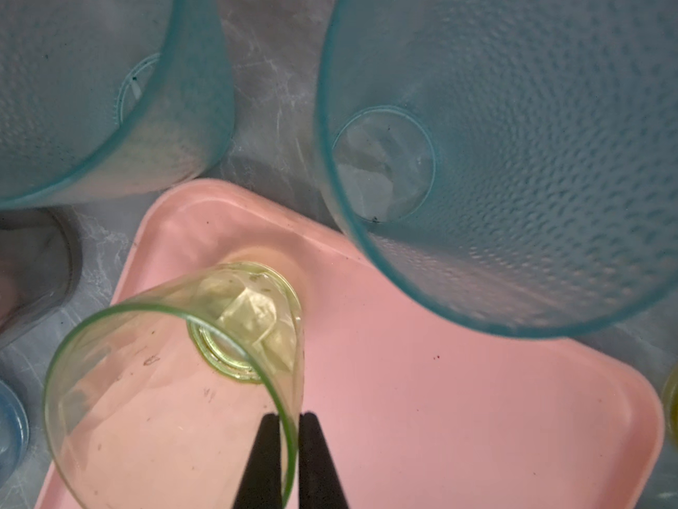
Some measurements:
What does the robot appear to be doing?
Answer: Moving drinking glasses onto or off a tray.
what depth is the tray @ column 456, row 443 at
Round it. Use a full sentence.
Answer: The distance between the lens and the tray @ column 456, row 443 is 20 cm.
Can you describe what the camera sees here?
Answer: Seen from above, a pale green drinking glass stands on a pink tray, with the dark tips of a gripper near it. Two textured blue glasses stand close by, and parts of other glasses show at the edges. Everything rests on a grey, marbled surface.
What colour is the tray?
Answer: The tray is pink.
